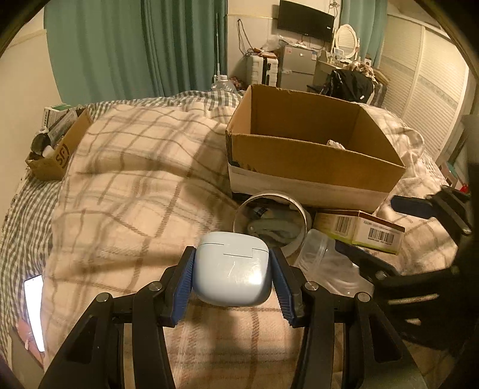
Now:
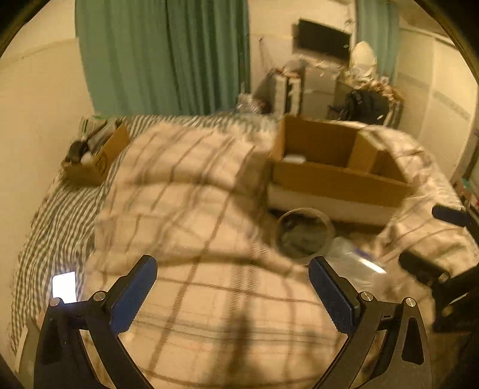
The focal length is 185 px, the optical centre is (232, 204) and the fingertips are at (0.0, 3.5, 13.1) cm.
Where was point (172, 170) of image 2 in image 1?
[122, 154]
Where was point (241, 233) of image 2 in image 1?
[195, 226]
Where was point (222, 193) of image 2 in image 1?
[176, 178]
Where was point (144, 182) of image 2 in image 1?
[95, 171]
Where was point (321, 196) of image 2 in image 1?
[293, 178]
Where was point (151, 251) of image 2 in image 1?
[89, 254]
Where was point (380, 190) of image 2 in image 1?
[365, 170]
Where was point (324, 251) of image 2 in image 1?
[298, 243]
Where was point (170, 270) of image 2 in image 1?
[111, 275]
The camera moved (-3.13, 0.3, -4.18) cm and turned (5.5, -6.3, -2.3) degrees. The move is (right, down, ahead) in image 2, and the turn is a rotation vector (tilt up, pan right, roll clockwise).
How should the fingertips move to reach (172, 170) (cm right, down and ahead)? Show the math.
In image 1: (122, 154)
Lens distortion: too large to triangulate
Estimated depth ~ 28.6 cm
Right of the camera ~ -9.8 cm
Down from the camera ~ -5.6 cm
Offset = (right, down, depth) - fingertips = (-9.8, -5.6, 28.6) - (0.0, 3.5, 13.1) = (-9.8, -9.1, 15.5) cm
Would the fingertips close on that exact spot? no
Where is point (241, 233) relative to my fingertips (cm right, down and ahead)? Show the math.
In image 1: (195, 226)
Lens distortion: small
Without the rotation = (195, 226) rotated by (-5.5, 6.3, 2.3) degrees = (214, 243)
Parallax in x = 214 - 241 = -27 px
Pixels from centre = 214 - 232 = -18 px
Depth = (focal length * move right - pixels from centre * move ahead) / parallax = (185 * (-3.13) - (-18) * (-4.18)) / (-27) = (-579.05 - 75.24) / (-27) = -654.29 / (-27) = 24.2 cm
Right of the camera = (x - centre x) * depth / focal length = (241 - 232) * 24.2 / 185 = 1.2 cm
Down from the camera = (y - centre y) * depth / focal length = (233 - 204) * 24.2 / 185 = 3.8 cm
Offset = (right, down, depth) - fingertips = (1.2, 3.8, 24.2) - (0.0, 3.5, 13.1) = (1.2, 0.3, 11.1) cm
Would the fingertips close on that exact spot? no
